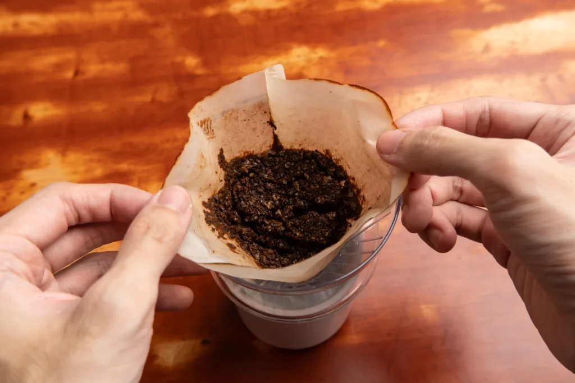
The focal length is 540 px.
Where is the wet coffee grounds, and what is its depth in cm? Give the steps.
Pixel: (283, 205)
Edges: (205, 211), (359, 200)
Size in the image = sqrt((359 - 205)**2 + (211 - 200)**2) = 154 px
Actual size ~ 7.5 cm
Distance from the camera = focal length * actual size / size in the image = 540 * 7.5 / 154 = 26.3 cm
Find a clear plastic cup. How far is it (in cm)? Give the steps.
Pixel: (314, 294)
Edges: (250, 329), (398, 213)
Size in the image = sqrt((398 - 250)**2 + (329 - 213)**2) = 188 px
Actual size ~ 9.0 cm
Distance from the camera = focal length * actual size / size in the image = 540 * 9.0 / 188 = 25.9 cm
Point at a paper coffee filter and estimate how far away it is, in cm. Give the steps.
Pixel: (293, 128)
Edges: (192, 200), (387, 105)
Size in the image = sqrt((387 - 192)**2 + (200 - 105)**2) = 217 px
Actual size ~ 10.3 cm
Distance from the camera = focal length * actual size / size in the image = 540 * 10.3 / 217 = 25.6 cm
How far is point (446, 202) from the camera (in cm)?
31.8
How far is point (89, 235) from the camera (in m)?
0.281
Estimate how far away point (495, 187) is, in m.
0.209
